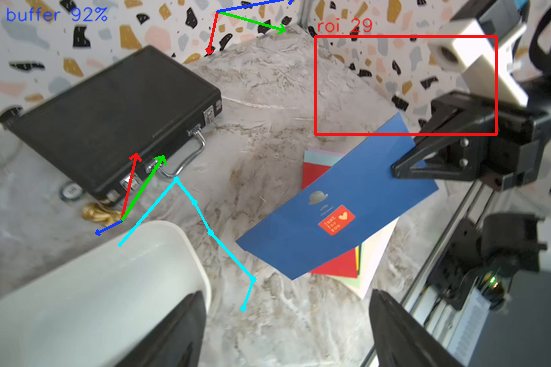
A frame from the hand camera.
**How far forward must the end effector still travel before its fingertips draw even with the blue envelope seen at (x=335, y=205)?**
0.138 m.

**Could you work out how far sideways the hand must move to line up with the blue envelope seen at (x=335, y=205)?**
Right by 0.052 m.

